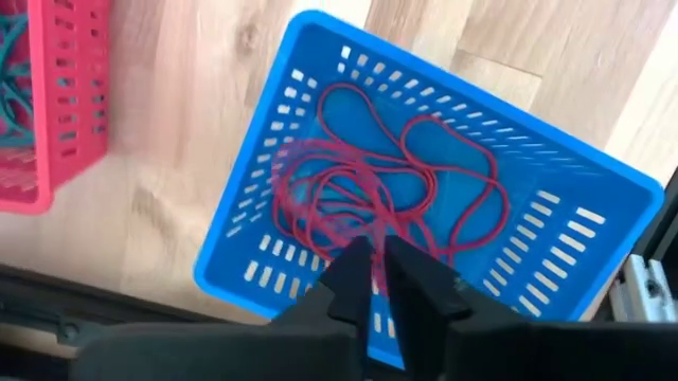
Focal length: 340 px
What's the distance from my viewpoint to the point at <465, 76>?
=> It's about 172 mm away.
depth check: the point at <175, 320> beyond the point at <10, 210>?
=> yep
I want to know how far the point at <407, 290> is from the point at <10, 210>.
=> Best guess: 142 mm.
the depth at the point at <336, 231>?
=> Looks like 188 mm.
